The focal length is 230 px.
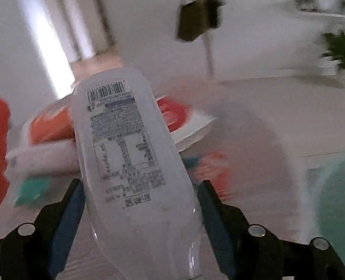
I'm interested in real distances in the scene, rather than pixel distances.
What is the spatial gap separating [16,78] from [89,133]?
181.8 cm

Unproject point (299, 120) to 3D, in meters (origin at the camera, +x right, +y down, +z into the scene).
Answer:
(0.835, -0.119, 1.363)

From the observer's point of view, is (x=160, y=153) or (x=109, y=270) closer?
(x=160, y=153)

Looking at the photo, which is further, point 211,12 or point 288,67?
point 288,67

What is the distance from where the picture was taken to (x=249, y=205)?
23.4 centimetres

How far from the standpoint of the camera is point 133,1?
149.5 centimetres

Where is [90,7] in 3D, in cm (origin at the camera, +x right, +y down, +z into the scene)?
(-112.1, -188.9, 278.7)

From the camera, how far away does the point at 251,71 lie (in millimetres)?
1794

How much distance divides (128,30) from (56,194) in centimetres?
167.2

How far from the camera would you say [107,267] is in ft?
0.671

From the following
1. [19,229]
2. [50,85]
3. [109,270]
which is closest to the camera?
[19,229]

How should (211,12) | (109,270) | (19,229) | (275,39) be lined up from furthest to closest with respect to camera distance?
(275,39) → (211,12) → (109,270) → (19,229)

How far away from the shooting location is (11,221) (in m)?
0.257

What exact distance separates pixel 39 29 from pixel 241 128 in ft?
7.228

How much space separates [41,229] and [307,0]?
1.994 m

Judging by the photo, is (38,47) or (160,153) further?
(38,47)

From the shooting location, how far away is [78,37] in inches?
114.15

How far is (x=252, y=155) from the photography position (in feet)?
0.930

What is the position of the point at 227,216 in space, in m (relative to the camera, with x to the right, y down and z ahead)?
(0.022, 0.030, 0.086)

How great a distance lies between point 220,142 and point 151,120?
203 mm

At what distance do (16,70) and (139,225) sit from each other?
6.151 ft

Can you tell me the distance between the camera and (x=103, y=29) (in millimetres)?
3128

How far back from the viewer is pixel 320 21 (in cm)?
141.7
